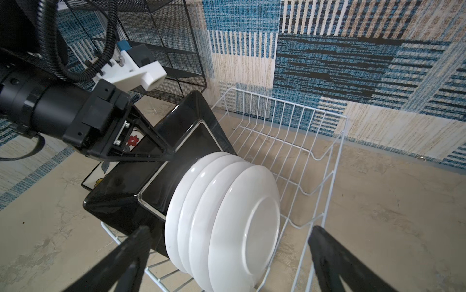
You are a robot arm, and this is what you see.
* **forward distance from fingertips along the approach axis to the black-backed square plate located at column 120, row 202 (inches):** 3.6
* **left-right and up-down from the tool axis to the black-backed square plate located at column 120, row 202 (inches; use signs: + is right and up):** [-5.3, -2.6]
